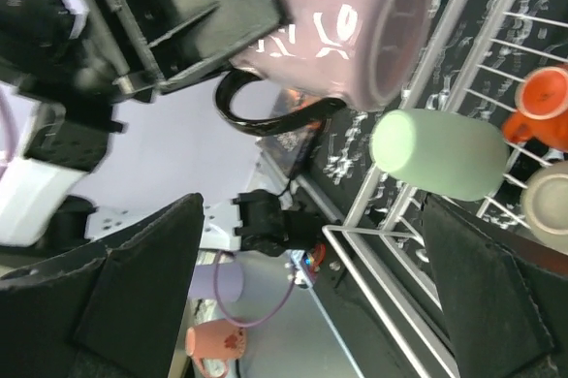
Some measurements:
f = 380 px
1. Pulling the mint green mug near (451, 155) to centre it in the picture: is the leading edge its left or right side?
left
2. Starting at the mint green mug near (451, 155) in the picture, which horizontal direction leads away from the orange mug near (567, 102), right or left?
left
